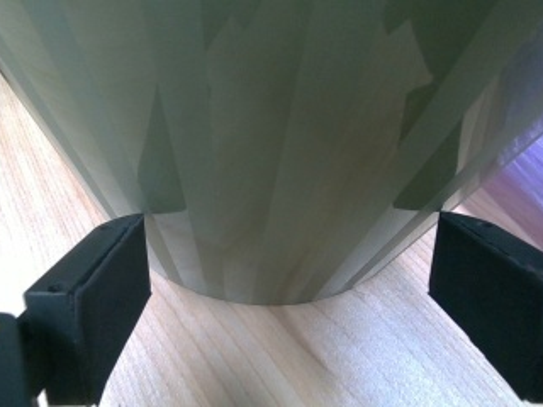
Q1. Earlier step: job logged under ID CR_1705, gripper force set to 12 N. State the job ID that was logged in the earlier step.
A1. CR_1705

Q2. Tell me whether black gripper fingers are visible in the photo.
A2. Yes, there are black gripper fingers at the left and right.

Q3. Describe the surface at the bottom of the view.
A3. A light surface with wood grain

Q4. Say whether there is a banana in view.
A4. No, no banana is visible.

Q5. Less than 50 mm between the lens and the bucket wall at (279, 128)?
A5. nope

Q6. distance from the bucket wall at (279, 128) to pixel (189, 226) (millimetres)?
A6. 33 mm

